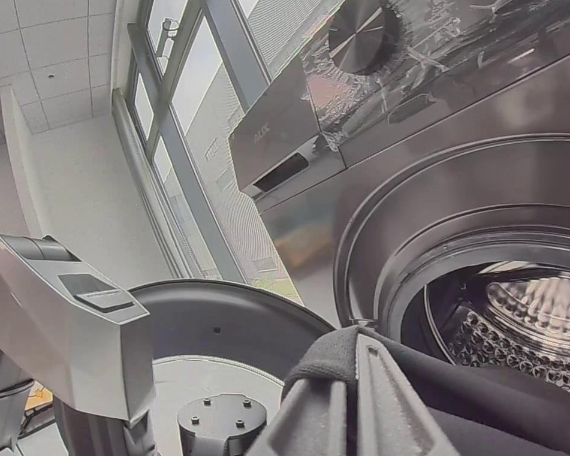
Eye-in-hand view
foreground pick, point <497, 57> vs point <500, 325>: point <497, 57>
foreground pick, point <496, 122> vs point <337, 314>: point <496, 122>
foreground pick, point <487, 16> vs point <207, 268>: point <487, 16>
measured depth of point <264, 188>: 39.7 cm
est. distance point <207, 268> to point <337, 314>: 293.1 cm
